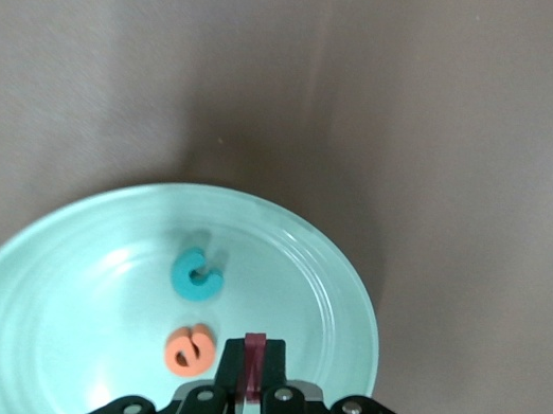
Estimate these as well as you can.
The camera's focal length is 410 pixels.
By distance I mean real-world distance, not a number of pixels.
line length the point at x=0, y=355 to the point at x=161, y=406 = 0.081 m
distance from the point at x=196, y=219 to the point at x=451, y=354 = 0.181 m
the point at x=196, y=219 distance from lens = 0.185 m
